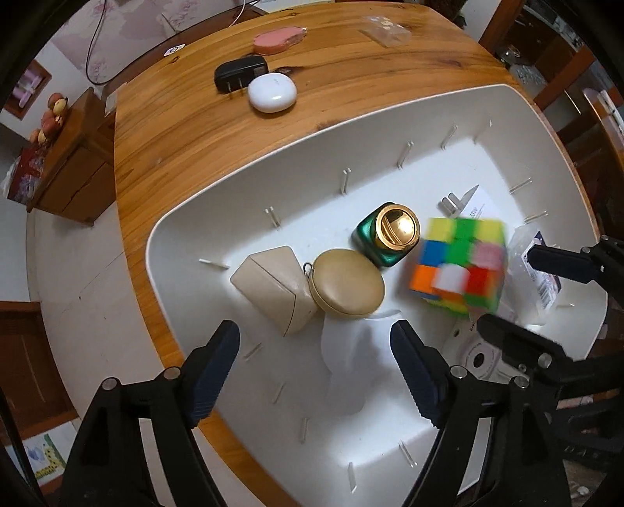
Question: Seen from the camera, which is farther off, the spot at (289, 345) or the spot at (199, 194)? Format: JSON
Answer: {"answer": "spot at (289, 345)"}

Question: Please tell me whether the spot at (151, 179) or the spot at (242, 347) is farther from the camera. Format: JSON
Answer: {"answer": "spot at (151, 179)"}

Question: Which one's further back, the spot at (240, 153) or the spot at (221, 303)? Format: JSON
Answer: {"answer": "spot at (240, 153)"}

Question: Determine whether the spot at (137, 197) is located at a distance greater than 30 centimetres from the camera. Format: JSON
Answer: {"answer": false}

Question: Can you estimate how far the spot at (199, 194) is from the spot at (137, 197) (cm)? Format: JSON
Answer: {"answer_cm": 16.1}

